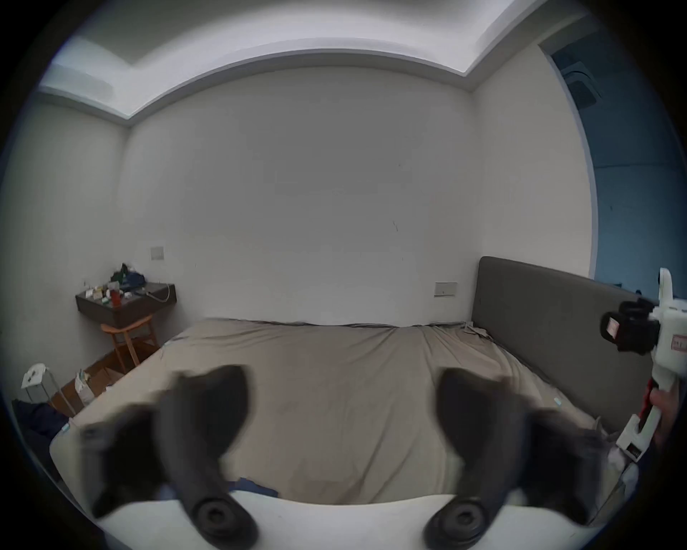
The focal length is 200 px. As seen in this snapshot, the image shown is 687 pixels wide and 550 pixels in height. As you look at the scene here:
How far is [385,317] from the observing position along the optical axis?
1.315 m

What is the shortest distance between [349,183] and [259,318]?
105.2 centimetres

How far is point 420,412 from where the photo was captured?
0.576m

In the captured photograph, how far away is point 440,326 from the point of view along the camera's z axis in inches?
50.47

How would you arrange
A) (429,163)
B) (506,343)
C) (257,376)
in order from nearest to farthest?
(257,376), (506,343), (429,163)

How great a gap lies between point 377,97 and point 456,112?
60.2 centimetres

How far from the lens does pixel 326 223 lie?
3.888ft

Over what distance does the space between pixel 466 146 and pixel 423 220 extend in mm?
680

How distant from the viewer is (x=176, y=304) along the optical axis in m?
1.255

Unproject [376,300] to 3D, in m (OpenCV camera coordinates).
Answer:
(0.208, 0.161, 1.291)

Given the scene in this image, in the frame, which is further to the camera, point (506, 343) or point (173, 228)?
point (173, 228)

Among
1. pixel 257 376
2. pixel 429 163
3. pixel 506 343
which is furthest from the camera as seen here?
pixel 429 163

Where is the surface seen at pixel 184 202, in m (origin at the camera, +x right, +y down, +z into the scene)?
(-1.142, -0.524, 1.109)

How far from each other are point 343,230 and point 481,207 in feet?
3.270

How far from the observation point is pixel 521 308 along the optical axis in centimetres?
79.8

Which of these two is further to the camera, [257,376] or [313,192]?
[313,192]

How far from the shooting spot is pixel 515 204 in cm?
87.6

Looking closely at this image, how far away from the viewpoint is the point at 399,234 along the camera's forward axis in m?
1.209

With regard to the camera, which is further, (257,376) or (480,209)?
(480,209)

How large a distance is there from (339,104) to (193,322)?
1.897 meters

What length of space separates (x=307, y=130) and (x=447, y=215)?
1.054 meters

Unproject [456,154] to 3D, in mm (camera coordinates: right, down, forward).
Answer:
(769, -833, 1099)

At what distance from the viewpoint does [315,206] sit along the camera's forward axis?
1.162 m
